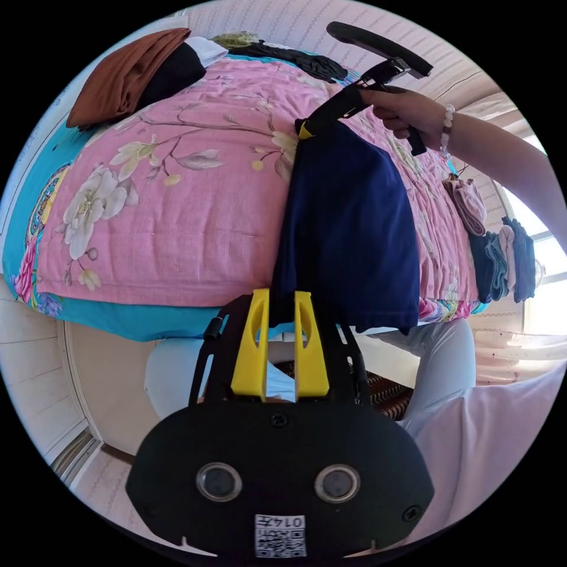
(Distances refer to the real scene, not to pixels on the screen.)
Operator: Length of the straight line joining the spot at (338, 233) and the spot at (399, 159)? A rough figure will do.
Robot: 17 in.
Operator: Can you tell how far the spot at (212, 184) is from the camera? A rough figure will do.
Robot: 6 in.
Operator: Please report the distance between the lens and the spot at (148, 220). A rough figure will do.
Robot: 5 in.
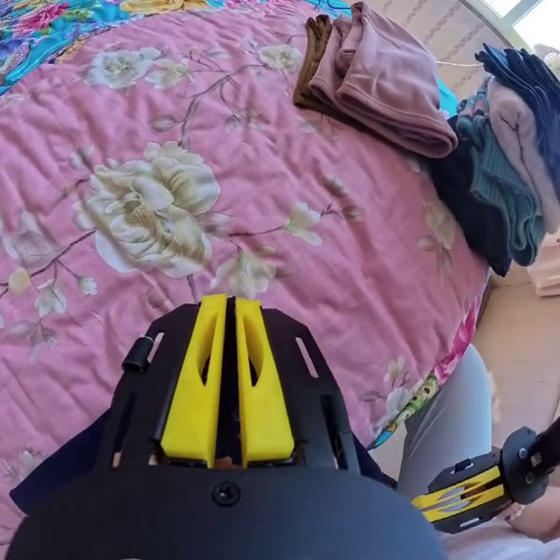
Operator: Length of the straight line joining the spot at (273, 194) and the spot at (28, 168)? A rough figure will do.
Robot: 13 in.
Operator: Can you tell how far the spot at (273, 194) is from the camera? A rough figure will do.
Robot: 12 in.
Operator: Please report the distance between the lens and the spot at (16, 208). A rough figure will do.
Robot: 8 in.
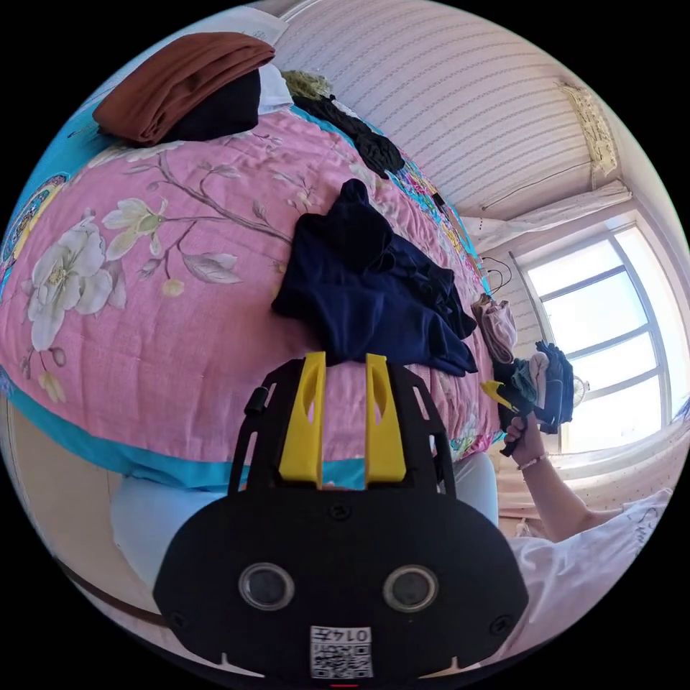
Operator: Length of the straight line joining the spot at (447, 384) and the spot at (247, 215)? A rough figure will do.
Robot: 17 in.
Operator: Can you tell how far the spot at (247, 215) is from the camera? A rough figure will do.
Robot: 7 in.
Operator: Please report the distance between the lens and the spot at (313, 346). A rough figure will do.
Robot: 8 in.
